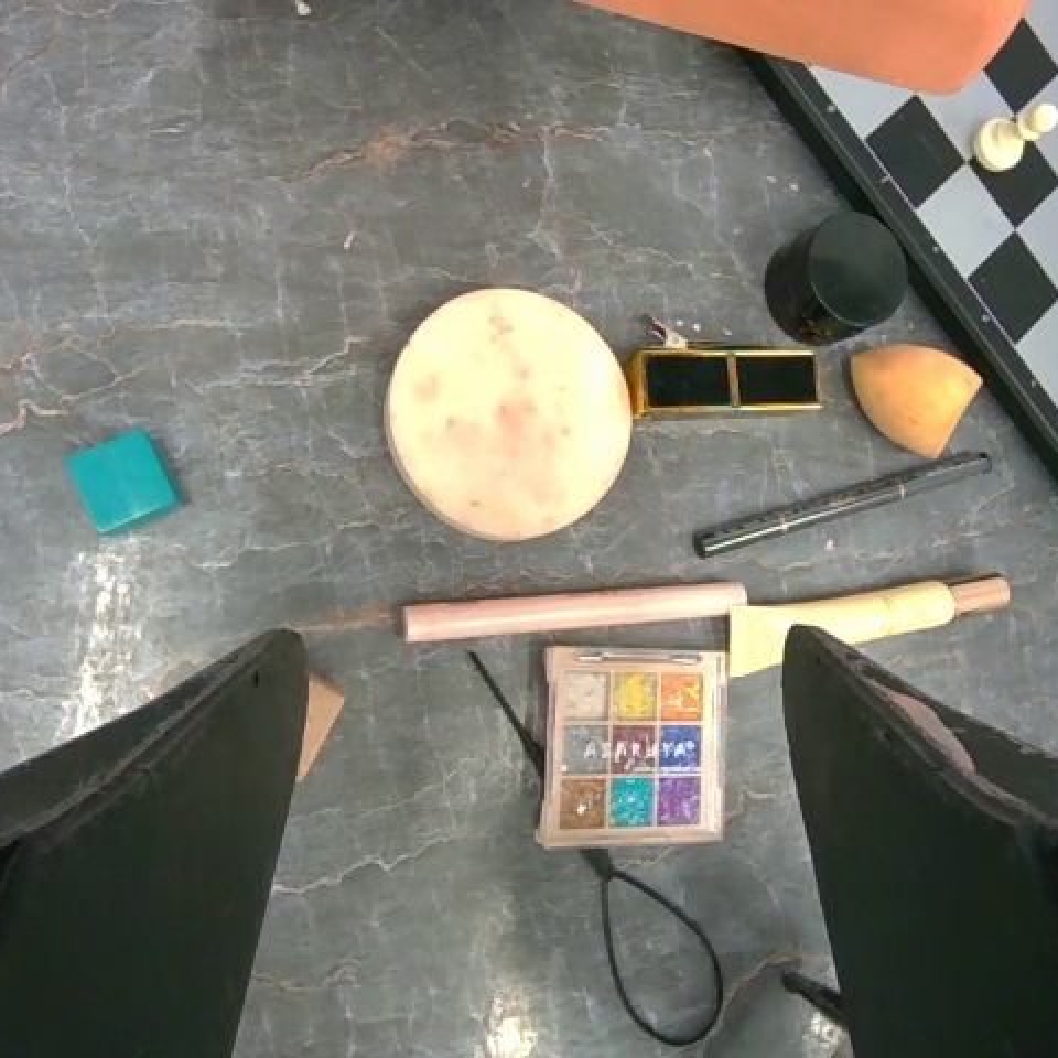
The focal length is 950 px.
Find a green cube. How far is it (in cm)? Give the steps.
Position in the image: (120, 472)
Edge pixels: (82, 499), (163, 465)
Size in pixels = sqrt((163 - 82)^2 + (499 - 465)^2) = 88 px
Real size ≈ 2.6 cm
Depth = focal length * real size / size in pixels = 950 * 2.6 / 88 = 28.1 cm
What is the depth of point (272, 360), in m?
0.326
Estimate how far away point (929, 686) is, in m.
0.398
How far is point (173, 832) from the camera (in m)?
0.096
